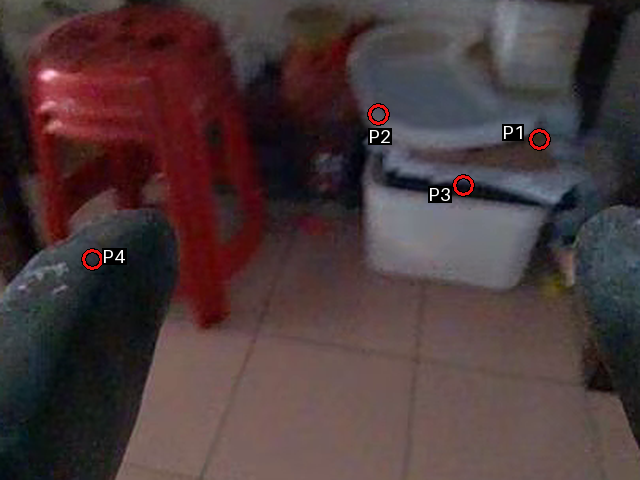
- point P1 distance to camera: 106.1 centimeters
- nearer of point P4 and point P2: point P4
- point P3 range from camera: 102.4 centimeters
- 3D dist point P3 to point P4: 98.5 centimeters
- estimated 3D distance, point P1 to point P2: 27.2 centimeters
